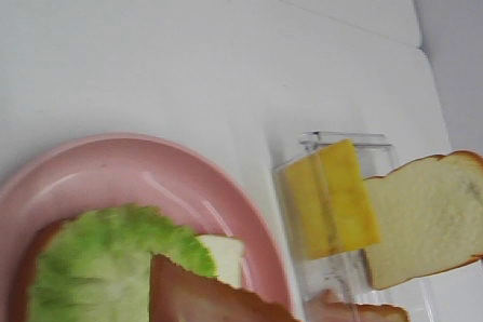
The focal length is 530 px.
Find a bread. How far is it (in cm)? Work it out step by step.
Pixel: (439, 205)
Edge pixels: (415, 160), (446, 269)
Span in pixels = √((446 - 415)² + (269 - 160)²) = 113 px
True span ≈ 10.1 cm
Depth = focal length × true span / span in pixels = 530 × 10.1 / 113 = 47.4 cm
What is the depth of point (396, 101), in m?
0.659
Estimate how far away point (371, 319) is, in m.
0.389
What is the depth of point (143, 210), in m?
0.301
